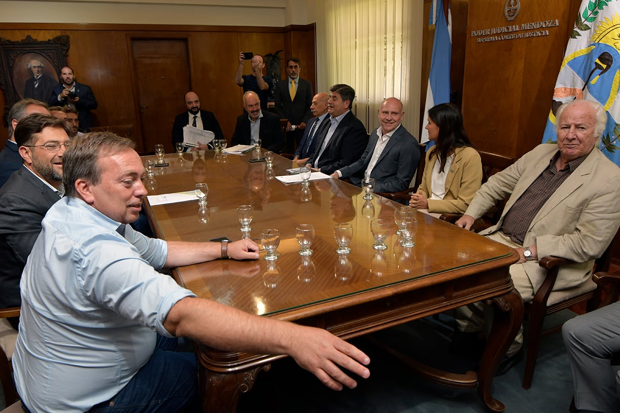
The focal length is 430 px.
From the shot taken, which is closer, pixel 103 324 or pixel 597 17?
pixel 103 324

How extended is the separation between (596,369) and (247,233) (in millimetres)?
1490

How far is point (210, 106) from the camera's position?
24.7ft

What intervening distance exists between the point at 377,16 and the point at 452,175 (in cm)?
344

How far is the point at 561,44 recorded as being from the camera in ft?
10.2

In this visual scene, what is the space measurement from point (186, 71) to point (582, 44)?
6.08 meters

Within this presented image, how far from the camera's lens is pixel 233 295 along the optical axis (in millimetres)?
1351

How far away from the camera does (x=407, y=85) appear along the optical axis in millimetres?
5086

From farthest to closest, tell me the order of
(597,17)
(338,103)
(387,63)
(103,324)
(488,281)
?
(387,63)
(338,103)
(597,17)
(488,281)
(103,324)

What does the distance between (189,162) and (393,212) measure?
222 cm

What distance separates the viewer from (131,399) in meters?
1.31

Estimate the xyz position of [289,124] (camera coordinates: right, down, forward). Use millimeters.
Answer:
(-260, -1055, 5593)

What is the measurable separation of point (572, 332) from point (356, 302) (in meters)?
1.01

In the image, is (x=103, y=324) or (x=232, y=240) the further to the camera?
(x=232, y=240)

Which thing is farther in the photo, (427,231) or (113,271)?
(427,231)

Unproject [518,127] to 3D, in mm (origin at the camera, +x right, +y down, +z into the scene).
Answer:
(1686, -636, 3500)

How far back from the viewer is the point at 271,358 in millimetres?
1266

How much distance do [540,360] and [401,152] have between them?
1.66 meters

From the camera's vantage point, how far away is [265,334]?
3.43 ft

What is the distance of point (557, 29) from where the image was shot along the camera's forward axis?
3.09 meters

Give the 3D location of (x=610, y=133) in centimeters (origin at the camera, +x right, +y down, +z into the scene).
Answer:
(192, -47, 277)

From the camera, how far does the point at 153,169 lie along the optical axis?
11.3 ft

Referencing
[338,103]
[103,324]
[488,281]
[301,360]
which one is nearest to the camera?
[301,360]
